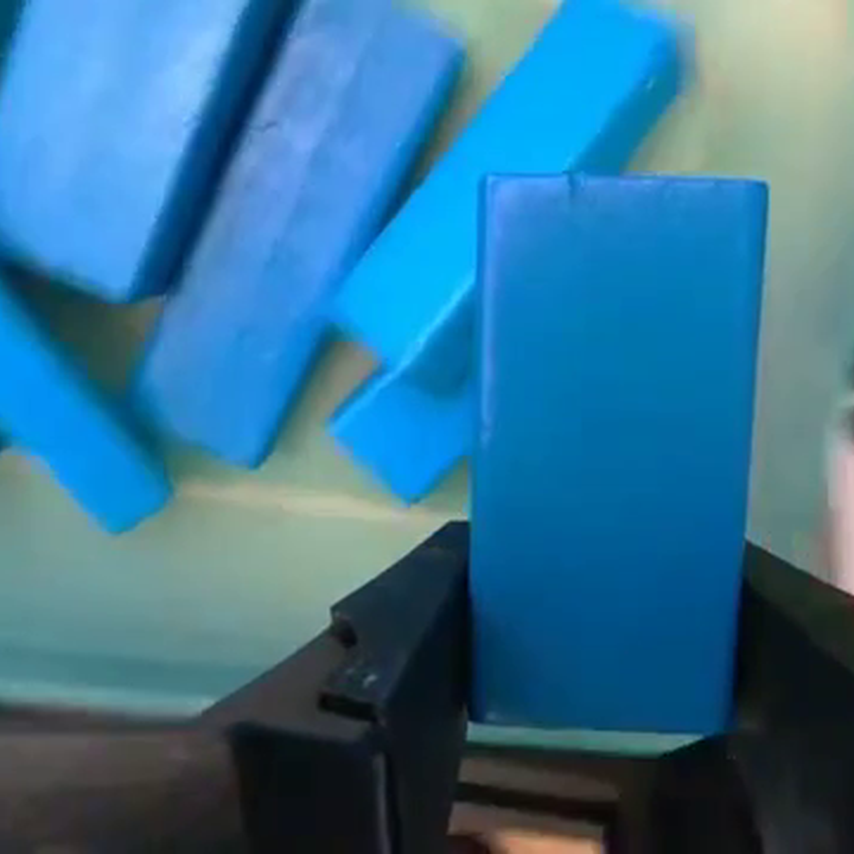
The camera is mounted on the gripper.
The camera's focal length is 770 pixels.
If two balls were rolled at equal speed straight from the camera, one to the on-edge blue block seen at <617, 257> and one to the blue rectangular block seen at <570, 110>, which object would be hit later, the on-edge blue block seen at <617, 257> or the blue rectangular block seen at <570, 110>? the blue rectangular block
Viewed upside down, would the on-edge blue block seen at <617, 257> look higher in the photo than the blue rectangular block seen at <570, 110>? yes
Between the blue rectangular block seen at <570, 110> and the image centre, which has the larger pixel x-coordinate, the centre or the object? the object
